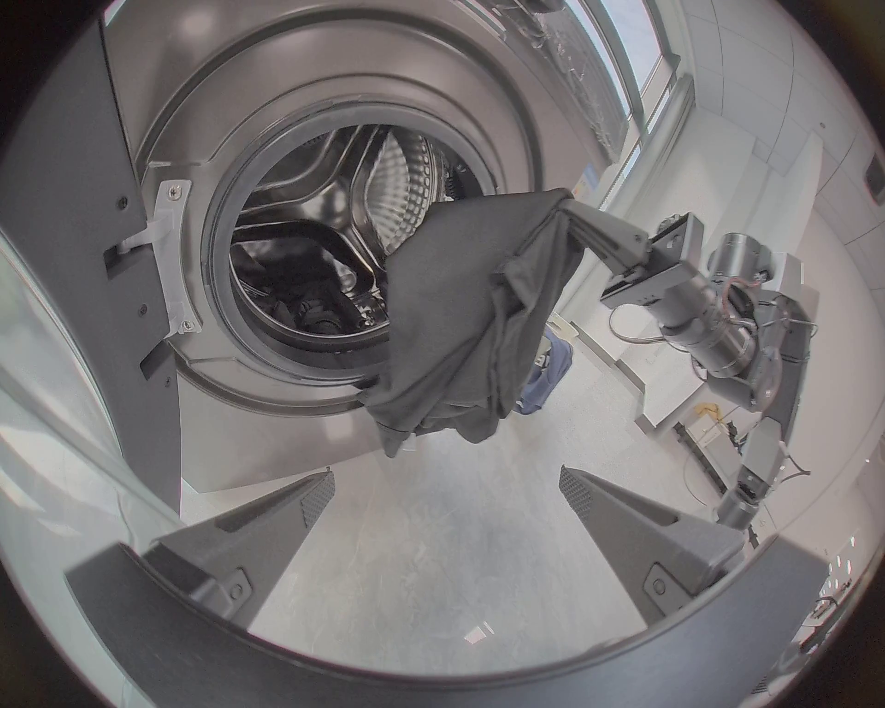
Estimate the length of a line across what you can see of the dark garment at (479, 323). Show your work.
Physical size ≈ 12.5 cm
Endpoints: (388, 283), (537, 349)
Size in the image = √((537 - 388)² + (349 - 283)²) = 163 px
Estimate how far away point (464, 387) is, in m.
0.19
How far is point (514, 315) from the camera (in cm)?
15.2
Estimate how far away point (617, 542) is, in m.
0.05
